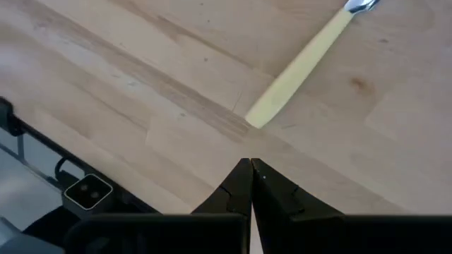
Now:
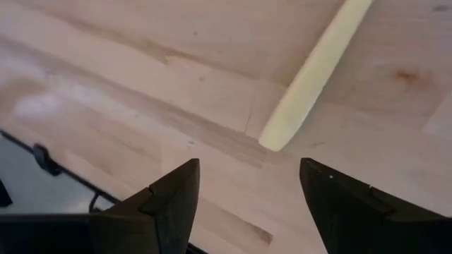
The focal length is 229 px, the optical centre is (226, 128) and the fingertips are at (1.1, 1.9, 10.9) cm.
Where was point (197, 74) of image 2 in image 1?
[202, 55]
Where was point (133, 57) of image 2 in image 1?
[144, 29]
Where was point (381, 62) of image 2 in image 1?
[344, 70]
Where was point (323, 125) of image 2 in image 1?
[297, 112]
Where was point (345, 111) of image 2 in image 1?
[314, 102]
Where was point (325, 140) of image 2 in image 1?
[296, 123]
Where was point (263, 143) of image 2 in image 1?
[248, 120]
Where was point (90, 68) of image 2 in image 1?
[92, 30]
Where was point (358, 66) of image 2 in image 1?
[329, 70]
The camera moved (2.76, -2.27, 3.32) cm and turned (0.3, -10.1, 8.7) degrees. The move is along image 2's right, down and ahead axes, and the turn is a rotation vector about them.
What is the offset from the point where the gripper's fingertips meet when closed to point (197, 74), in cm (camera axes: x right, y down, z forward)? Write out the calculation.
In image 1: (202, 55)
Lens distortion: small
Corrected for the turn = (202, 55) rotated by (-0.3, 10.1, -8.7) degrees = (232, 58)
Parallax in x = 232 - 197 = 35 px
Pixels from centre = 232 - 226 = 6 px
Depth = (focal length × move right - pixels from centre × move ahead) / parallax = (229 × 2.76 - 6 × 3.32) / 35 = (632.04 - 19.92) / 35 = 612.12 / 35 = 17.5 cm
Right of the camera = (x - centre x) × depth / focal length = (197 - 226) × 17.5 / 229 = -2.2 cm
Down from the camera = (y - centre y) × depth / focal length = (74 - 128) × 17.5 / 229 = -4.1 cm
From the fingertips = (right, down, depth) - fingertips = (-2.2, -4.1, 17.5) - (1.1, 1.9, 10.9) = (-3.3, -6.0, 6.6) cm
Between the fingers? no
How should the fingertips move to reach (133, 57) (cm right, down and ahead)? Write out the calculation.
In image 1: (144, 29)
Lens distortion: small
Corrected for the turn = (144, 29) rotated by (-0.3, 10.1, -8.7) degrees = (174, 45)
Parallax in x = 174 - 133 = 41 px
Pixels from centre = 174 - 226 = -52 px
Depth = (focal length × move right - pixels from centre × move ahead) / parallax = (229 × 2.76 - (-52) × 3.32) / 41 = (632.04 - (-172.64)) / 41 = 804.68 / 41 = 19.6 cm
Right of the camera = (x - centre x) × depth / focal length = (133 - 226) × 19.6 / 229 = -8.0 cm
Down from the camera = (y - centre y) × depth / focal length = (57 - 128) × 19.6 / 229 = -6.1 cm
From the fingertips = (right, down, depth) - fingertips = (-8.0, -6.1, 19.6) - (1.1, 1.9, 10.9) = (-9.1, -8.0, 8.7) cm
Between the fingers? no
